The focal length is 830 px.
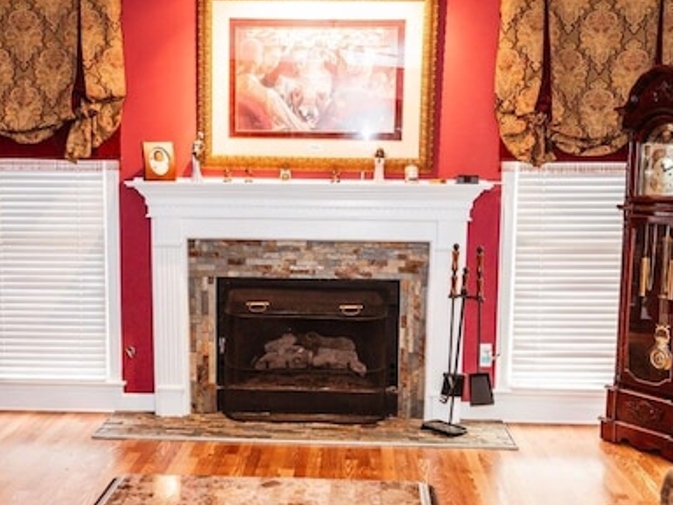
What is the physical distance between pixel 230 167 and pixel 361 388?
61.3 inches

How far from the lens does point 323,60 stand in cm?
491

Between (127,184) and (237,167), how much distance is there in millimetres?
678

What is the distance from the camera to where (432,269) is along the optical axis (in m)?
4.96

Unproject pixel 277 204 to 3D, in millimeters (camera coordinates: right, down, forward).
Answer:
(-349, -284, 4881)

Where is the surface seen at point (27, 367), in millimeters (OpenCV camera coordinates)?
(-1966, 729, 5161)

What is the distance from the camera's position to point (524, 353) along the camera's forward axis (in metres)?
5.09

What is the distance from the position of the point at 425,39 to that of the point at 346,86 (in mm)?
528

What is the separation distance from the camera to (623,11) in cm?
478

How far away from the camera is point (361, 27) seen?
487 centimetres

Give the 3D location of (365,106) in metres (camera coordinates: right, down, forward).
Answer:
(0.17, -0.86, 4.93)

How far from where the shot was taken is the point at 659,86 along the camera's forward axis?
14.5 ft

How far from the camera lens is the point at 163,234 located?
493 centimetres

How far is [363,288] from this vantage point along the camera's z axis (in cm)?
506

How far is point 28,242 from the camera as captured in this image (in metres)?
5.07

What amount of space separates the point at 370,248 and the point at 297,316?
1.99 ft

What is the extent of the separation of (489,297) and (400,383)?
2.48 ft

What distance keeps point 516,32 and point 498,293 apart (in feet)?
5.01
